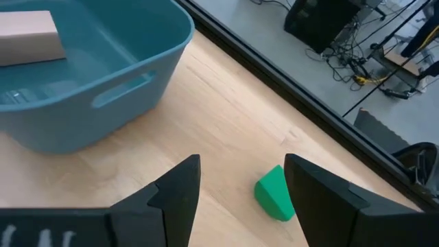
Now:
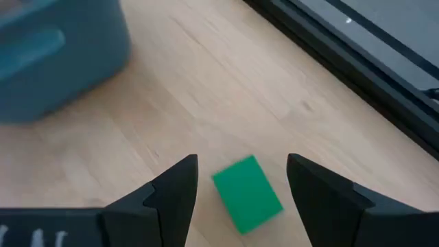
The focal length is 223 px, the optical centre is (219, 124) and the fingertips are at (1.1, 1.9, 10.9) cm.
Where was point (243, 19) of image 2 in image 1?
[238, 72]
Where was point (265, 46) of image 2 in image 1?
[258, 93]
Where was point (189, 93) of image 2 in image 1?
[214, 124]
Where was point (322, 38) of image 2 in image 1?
[296, 89]
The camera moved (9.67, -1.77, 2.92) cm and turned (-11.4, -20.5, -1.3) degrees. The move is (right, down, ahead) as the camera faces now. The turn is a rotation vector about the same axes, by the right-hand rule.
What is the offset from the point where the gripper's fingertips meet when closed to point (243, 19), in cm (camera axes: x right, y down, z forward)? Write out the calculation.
In image 1: (238, 72)
Lens distortion: small
Without the rotation = (238, 72) rotated by (11.4, 20.5, 1.3) degrees = (332, 15)
Disparity in x = 332 − 243 = 89 px
Pixels from centre = 332 − 219 = 113 px
Depth = (focal length × move right − pixels from centre × move ahead) ÷ disparity = (223 × 9.67 − 113 × 2.92) ÷ 89 = (2156.41 − 329.96) ÷ 89 = 1826.45 ÷ 89 = 20.5 cm
Right of the camera = (x − centre x) × depth ÷ focal length = (243 − 219) × 20.5 ÷ 223 = 2.2 cm
Down from the camera = (y − centre y) × depth ÷ focal length = (19 − 124) × 20.5 ÷ 223 = -9.7 cm
From the fingertips = (right, down, depth) − fingertips = (2.2, -9.7, 20.5) − (1.1, 1.9, 10.9) = (1.1, -11.6, 9.6) cm
Between the fingers? no
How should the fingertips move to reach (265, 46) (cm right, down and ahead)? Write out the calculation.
In image 1: (258, 93)
Lens distortion: small
Without the rotation = (258, 93) rotated by (11.4, 20.5, 1.3) degrees = (357, 39)
Disparity in x = 357 − 265 = 92 px
Pixels from centre = 357 − 219 = 138 px
Depth = (focal length × move right − pixels from centre × move ahead) ÷ disparity = (223 × 9.67 − 138 × 2.92) ÷ 92 = (2156.41 − 402.96) ÷ 92 = 1753.45 ÷ 92 = 19.1 cm
Right of the camera = (x − centre x) × depth ÷ focal length = (265 − 219) × 19.1 ÷ 223 = 3.9 cm
Down from the camera = (y − centre y) × depth ÷ focal length = (46 − 124) × 19.1 ÷ 223 = -6.7 cm
From the fingertips = (right, down, depth) − fingertips = (3.9, -6.7, 19.1) − (1.1, 1.9, 10.9) = (2.8, -8.6, 8.2) cm
Between the fingers? no
